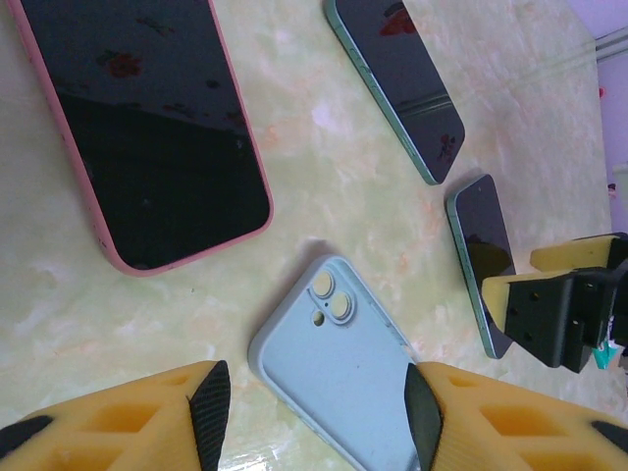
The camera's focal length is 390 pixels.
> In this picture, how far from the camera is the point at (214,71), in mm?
I'd estimate 166 mm.
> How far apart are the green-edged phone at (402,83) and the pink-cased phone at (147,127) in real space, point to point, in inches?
Around 7.0 in, point to point.
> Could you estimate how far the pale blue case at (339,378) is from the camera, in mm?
About 209 mm from the camera.
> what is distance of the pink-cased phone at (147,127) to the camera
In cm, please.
Depth: 14.6 cm.
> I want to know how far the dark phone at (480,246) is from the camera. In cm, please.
It's 31.0 cm away.
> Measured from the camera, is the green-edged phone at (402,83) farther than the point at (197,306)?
Yes
